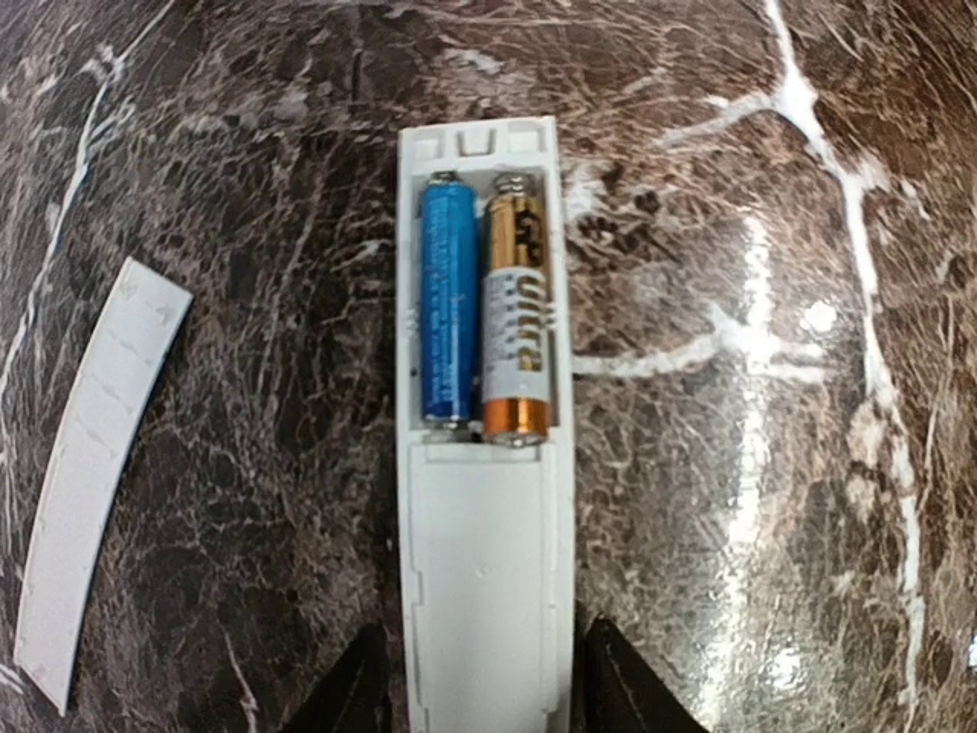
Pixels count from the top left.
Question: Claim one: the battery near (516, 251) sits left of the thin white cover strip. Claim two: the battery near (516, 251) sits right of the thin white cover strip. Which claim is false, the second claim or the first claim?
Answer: The first claim

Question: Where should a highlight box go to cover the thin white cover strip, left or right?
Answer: Left

